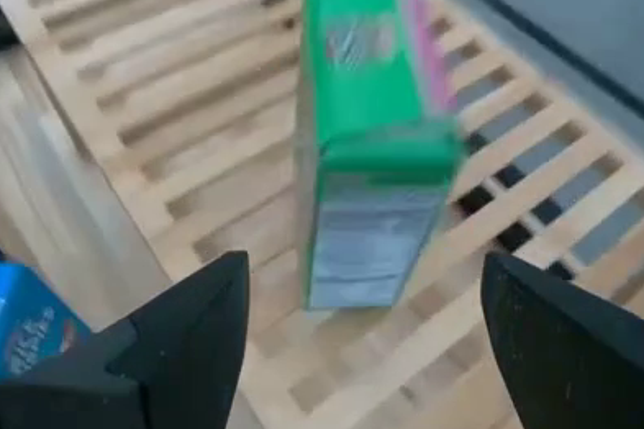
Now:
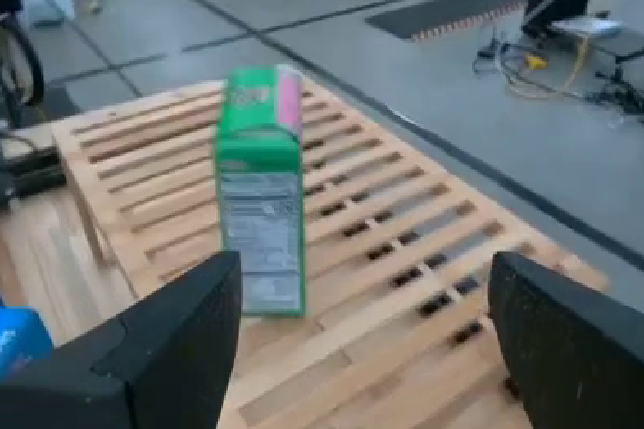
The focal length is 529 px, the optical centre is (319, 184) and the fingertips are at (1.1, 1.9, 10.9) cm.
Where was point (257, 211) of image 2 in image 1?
[372, 227]
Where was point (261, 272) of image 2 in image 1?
[356, 279]
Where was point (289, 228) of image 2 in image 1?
[411, 239]
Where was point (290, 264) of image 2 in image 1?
[398, 269]
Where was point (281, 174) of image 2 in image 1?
[422, 190]
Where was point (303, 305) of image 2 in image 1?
[397, 298]
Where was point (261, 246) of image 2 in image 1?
[364, 257]
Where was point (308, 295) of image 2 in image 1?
[405, 288]
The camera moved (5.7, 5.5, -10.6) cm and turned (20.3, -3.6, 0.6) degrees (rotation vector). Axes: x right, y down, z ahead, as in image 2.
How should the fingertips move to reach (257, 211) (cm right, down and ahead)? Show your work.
Same point in image 1: (372, 227)
Lens distortion: small
With the camera's turn undone = (372, 227) rotated by (-20.3, 3.6, -0.6) degrees = (415, 431)
Shift in y = 431 - 211 = 220 px
Pixels from centre = 431 - 184 = 247 px
Depth = (focal length * move down - pixels from centre * move ahead) / shift = (529 * 5.5 - 247 * (-10.6)) / 220 = (2909.5 - (-2618.2)) / 220 = 5527.7 / 220 = 25.1 cm
Right of the camera = (x - centre x) * depth / focal length = (257 - 319) * 25.1 / 529 = -2.9 cm
Down from the camera = (y - centre y) * depth / focal length = (211 - 184) * 25.1 / 529 = 1.3 cm
From the fingertips = (right, down, depth) - fingertips = (-2.9, 1.3, 25.1) - (1.1, 1.9, 10.9) = (-4.0, -0.6, 14.2) cm
Between the fingers? no
